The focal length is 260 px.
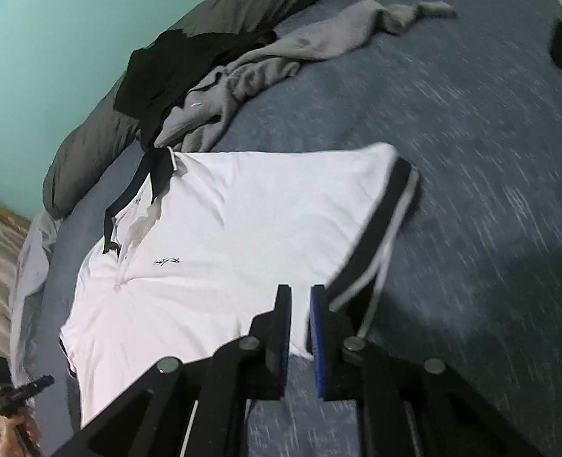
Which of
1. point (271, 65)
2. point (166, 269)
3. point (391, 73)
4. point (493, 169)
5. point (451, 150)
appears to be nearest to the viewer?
point (493, 169)

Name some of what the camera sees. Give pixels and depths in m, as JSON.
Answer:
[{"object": "crumpled grey garment", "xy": [257, 66], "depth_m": 0.351}, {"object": "shirt", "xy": [236, 240], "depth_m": 0.231}]

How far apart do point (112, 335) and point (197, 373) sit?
0.336 meters

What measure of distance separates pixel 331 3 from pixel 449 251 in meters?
0.577

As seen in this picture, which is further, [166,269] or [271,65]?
[271,65]

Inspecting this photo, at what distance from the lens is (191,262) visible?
256 millimetres

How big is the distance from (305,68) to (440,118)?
24.2 cm

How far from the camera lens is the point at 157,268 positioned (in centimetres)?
28.9

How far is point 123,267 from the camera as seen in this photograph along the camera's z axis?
0.332 m

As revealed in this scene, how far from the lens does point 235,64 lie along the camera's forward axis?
0.372 m

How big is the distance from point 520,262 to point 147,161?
461mm

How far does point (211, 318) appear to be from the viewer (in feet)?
0.690

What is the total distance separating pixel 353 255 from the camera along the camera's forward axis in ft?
0.504

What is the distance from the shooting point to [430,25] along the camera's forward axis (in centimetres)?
22.1

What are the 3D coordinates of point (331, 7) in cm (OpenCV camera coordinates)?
(9.6, -46.8, 39.7)

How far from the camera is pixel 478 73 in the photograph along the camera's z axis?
0.518ft

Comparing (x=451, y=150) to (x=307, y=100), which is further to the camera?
(x=307, y=100)

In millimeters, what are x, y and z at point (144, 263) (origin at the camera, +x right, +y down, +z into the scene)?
(-179, 46, 309)
